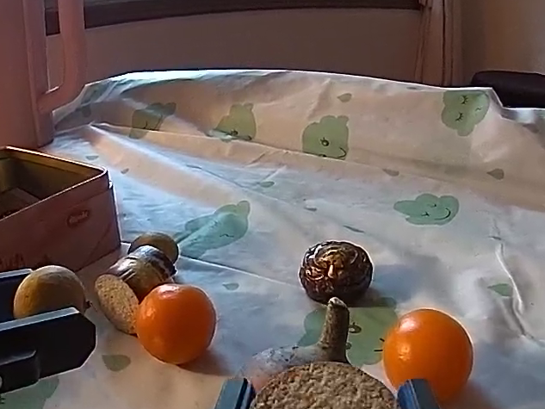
> In the camera's view, should the gripper head right or left to get from the small orange fruit at pixel 175,325 to the shrivelled brown fruit at pixel 337,270? Format: JSON
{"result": "right"}
> To bring the shrivelled brown fruit at pixel 337,270 horizontally closer to the small orange fruit at pixel 175,325, is moving it leftward in the image the wrong way? Format: JSON
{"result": "no"}
